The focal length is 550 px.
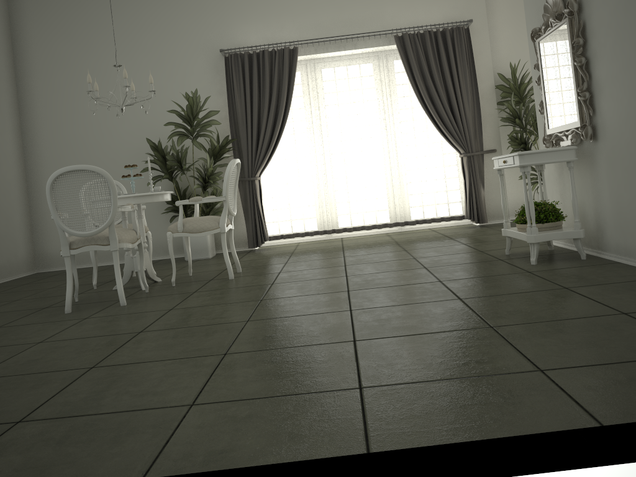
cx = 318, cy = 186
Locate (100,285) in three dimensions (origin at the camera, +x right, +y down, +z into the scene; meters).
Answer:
(-2.12, 0.97, 5.36)

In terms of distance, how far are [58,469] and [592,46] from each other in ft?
12.5

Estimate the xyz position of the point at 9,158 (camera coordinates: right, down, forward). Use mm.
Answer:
(-4004, -371, 7105)

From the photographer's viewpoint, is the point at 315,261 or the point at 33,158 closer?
the point at 315,261

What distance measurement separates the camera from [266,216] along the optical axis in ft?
24.0

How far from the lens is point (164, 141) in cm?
739

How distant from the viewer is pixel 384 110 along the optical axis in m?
7.26

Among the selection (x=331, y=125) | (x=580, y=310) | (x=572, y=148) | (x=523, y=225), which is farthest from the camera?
(x=331, y=125)

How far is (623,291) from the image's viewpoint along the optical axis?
2822mm

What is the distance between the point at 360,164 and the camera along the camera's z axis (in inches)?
284

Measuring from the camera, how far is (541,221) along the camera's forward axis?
13.5ft

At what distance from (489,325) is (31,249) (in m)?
6.76

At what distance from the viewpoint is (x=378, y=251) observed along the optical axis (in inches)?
222

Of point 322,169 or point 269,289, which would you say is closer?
point 269,289

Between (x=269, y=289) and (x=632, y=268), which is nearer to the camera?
(x=632, y=268)

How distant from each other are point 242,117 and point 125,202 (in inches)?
109

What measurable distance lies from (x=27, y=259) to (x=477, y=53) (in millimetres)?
6556

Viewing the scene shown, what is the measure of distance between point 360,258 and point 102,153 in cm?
414

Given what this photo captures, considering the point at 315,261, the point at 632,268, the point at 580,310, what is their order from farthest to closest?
the point at 315,261, the point at 632,268, the point at 580,310

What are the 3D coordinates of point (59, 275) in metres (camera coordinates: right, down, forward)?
(-3.17, 1.09, 6.73)

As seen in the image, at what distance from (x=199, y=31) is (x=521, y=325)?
617 cm

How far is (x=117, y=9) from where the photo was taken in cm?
742

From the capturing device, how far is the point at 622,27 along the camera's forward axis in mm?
3332
